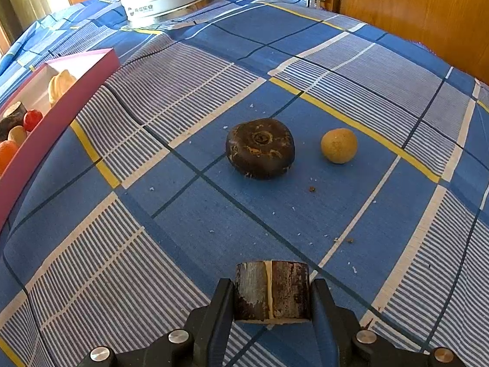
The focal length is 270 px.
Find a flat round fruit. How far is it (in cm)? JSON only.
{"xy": [259, 147], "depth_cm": 15.3}
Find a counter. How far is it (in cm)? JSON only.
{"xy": [428, 215], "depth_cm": 15.7}
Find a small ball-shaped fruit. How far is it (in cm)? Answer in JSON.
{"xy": [339, 145], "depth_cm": 16.5}
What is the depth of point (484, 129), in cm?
19.6
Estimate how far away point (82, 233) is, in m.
0.148
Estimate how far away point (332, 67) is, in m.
0.227
